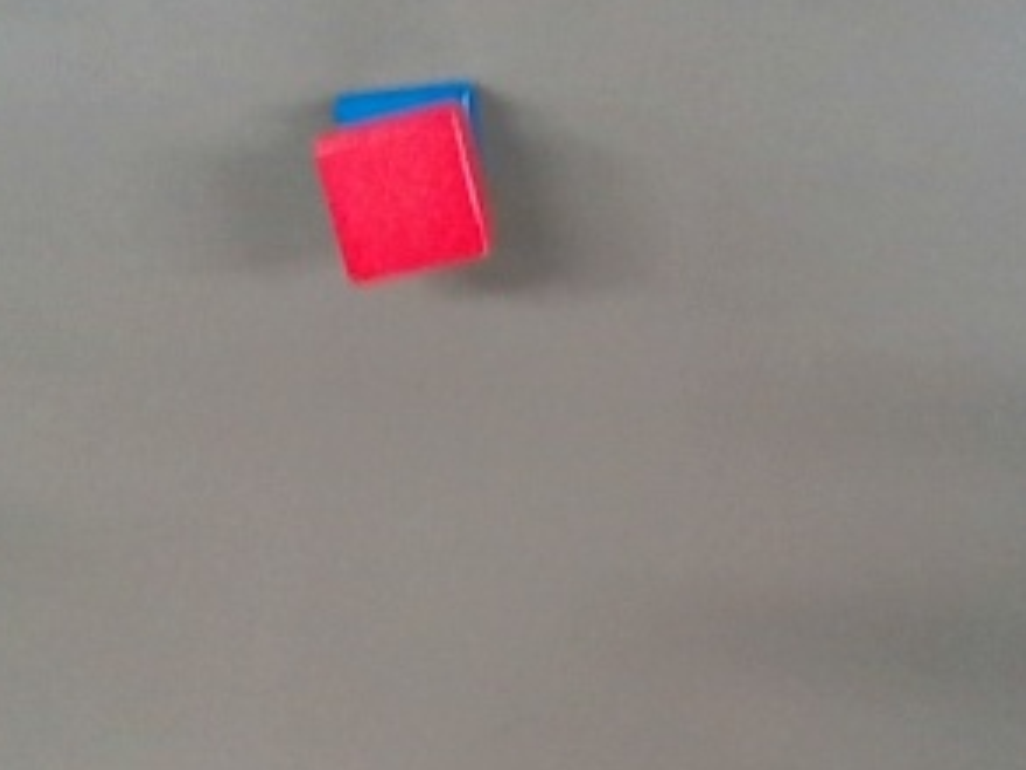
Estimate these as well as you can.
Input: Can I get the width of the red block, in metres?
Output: approximately 0.051 m
